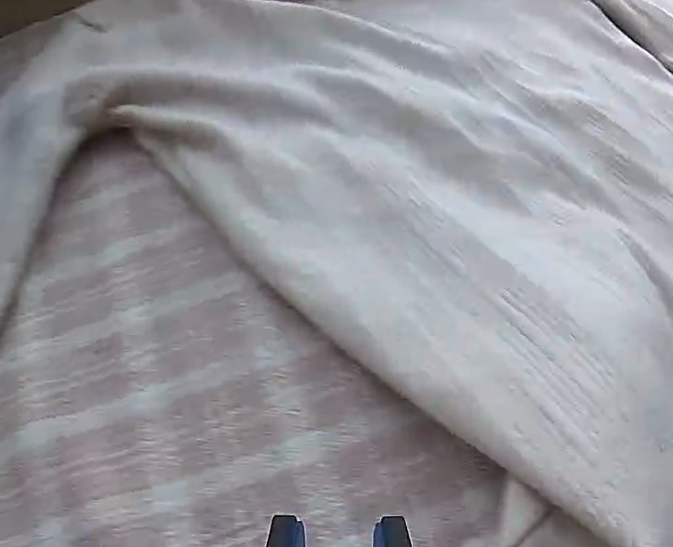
Quick check: how far is the surface at [605, 517] from the surface at [332, 21]? 14.4 inches
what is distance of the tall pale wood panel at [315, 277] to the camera No tall pale wood panel in this image
Give a pixel on the cream knit sweater, and its distance along the optical axis in inches. [486, 200], 10.7 inches
Estimate depth: the surface at [635, 146]. 12.1 inches
